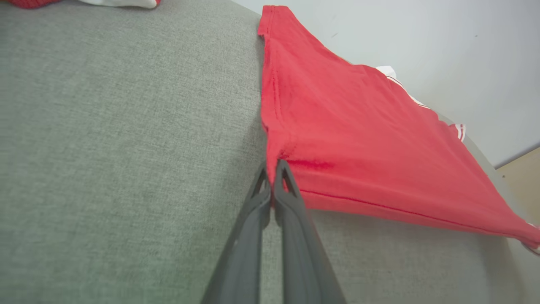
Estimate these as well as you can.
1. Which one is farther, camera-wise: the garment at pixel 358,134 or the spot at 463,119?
spot at 463,119
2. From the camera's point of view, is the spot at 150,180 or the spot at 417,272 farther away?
spot at 417,272
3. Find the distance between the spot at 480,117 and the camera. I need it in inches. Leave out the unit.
31.7
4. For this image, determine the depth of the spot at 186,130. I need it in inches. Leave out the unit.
5.8
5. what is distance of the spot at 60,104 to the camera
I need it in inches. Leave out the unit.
4.7
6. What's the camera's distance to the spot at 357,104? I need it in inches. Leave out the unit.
10.9
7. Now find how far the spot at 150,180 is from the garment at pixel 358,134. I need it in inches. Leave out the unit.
8.2
